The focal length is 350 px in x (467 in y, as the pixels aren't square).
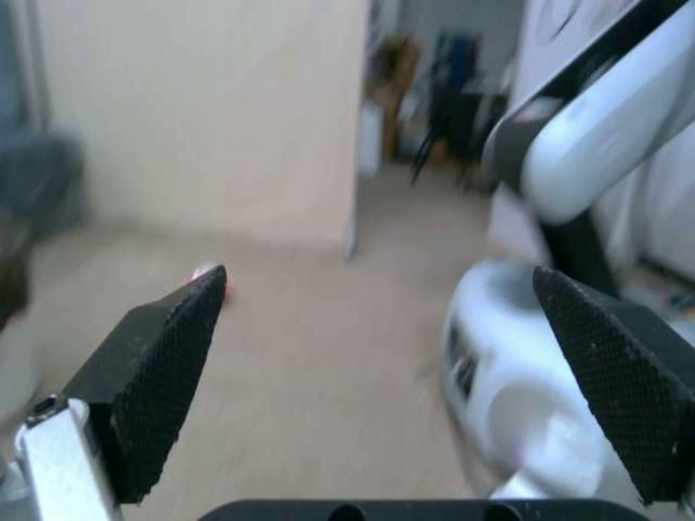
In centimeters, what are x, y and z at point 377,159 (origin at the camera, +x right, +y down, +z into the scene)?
(28.2, -73.6, 340.8)

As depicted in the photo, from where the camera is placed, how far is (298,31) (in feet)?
4.525

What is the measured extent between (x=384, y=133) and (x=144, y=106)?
2821mm

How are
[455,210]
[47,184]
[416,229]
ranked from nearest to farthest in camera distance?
[47,184] → [416,229] → [455,210]

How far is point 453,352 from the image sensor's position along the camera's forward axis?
71.3 cm

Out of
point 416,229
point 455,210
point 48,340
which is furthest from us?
point 455,210

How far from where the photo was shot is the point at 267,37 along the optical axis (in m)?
1.387

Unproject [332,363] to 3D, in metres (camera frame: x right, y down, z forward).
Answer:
(-0.039, 0.192, 0.875)

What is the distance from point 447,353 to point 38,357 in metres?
0.917

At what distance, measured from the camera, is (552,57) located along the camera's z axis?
1701 millimetres

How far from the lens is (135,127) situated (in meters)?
1.484

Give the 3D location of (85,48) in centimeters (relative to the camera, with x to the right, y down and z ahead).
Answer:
(-105.0, -63.9, 139.1)

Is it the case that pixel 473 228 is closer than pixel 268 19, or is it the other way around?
pixel 268 19

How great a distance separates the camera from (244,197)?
5.169ft

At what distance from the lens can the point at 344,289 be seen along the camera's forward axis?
4.070 ft

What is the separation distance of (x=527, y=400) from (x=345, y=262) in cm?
98.4

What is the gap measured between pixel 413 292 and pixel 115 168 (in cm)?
134.8

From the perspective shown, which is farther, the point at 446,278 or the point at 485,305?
the point at 446,278

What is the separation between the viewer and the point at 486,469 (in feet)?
1.962

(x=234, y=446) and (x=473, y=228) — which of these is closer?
(x=234, y=446)

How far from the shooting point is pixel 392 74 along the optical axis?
14.808 feet

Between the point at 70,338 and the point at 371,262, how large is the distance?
1007mm

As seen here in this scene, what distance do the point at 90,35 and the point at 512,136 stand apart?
1.600 m
